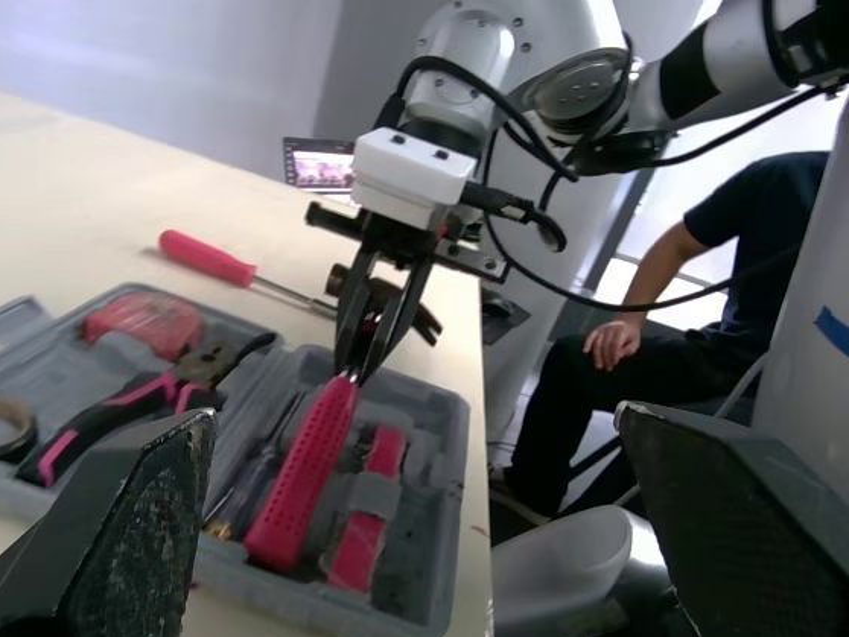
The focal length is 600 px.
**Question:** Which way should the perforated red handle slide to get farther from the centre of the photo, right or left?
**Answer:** left

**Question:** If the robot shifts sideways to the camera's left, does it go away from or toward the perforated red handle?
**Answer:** toward

